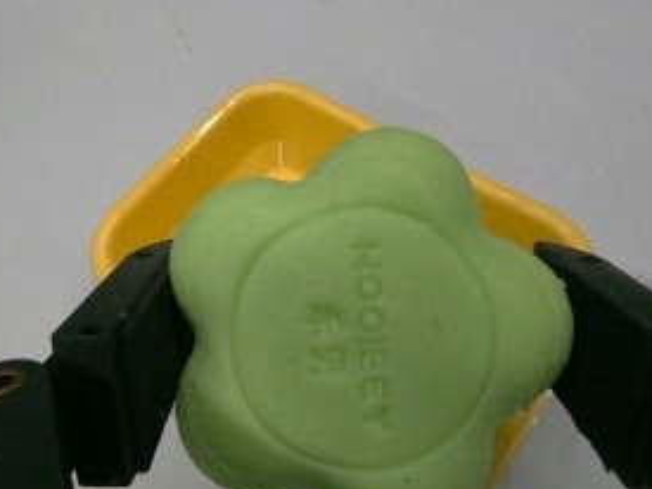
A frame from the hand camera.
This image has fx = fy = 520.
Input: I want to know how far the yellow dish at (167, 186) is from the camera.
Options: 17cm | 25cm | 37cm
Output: 17cm
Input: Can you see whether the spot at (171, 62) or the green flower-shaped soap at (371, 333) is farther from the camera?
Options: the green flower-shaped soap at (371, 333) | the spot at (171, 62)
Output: the spot at (171, 62)
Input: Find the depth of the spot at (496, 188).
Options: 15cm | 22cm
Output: 15cm
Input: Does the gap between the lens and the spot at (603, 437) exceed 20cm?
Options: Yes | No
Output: No
